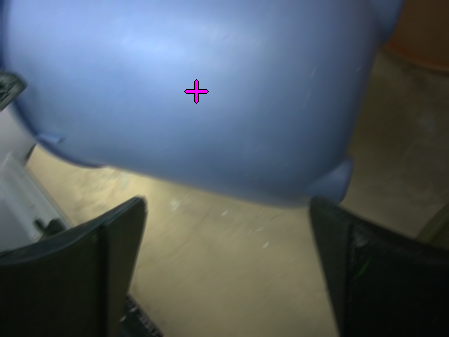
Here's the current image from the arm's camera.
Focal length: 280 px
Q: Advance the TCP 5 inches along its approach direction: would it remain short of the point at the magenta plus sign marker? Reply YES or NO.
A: NO
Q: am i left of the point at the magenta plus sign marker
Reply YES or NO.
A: NO
